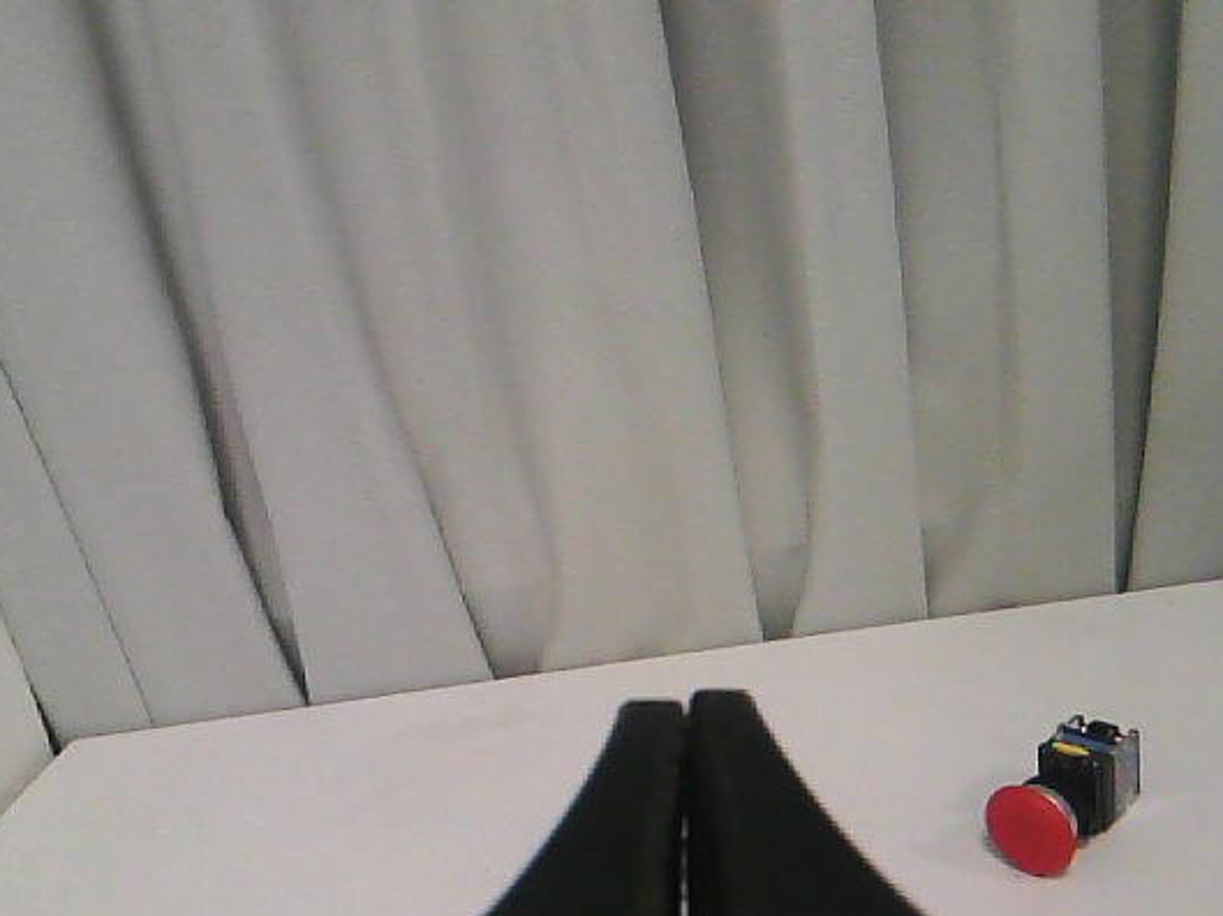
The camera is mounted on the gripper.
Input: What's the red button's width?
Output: About 3.6 cm.
